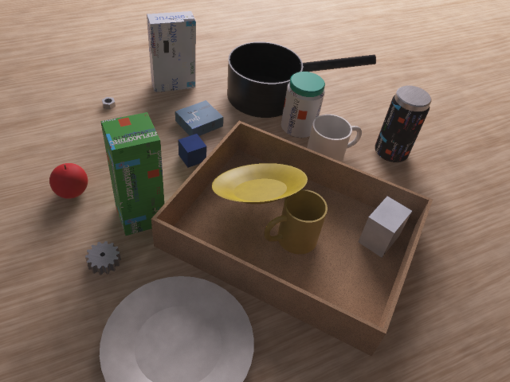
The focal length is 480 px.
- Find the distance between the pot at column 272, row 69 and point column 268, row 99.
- approximately 6.4 inches
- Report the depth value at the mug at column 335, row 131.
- approximately 40.6 inches
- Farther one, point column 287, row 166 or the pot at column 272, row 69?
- the pot at column 272, row 69
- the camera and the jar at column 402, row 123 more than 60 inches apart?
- no
